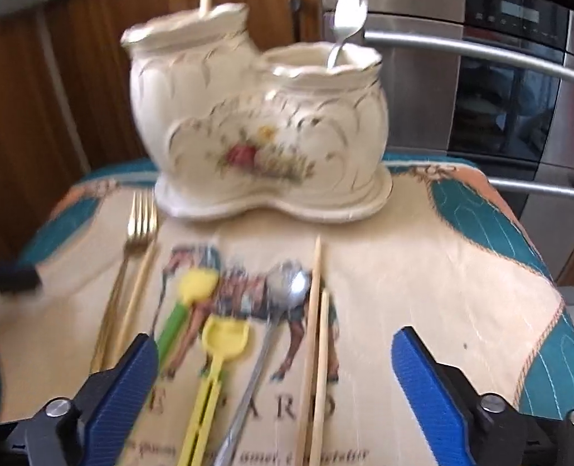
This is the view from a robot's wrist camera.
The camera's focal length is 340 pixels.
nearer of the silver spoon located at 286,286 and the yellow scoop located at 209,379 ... The yellow scoop.
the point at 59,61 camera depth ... 462 mm.
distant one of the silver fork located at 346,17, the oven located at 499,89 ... The oven.
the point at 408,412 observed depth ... 141 mm.
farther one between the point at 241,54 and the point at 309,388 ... The point at 241,54.
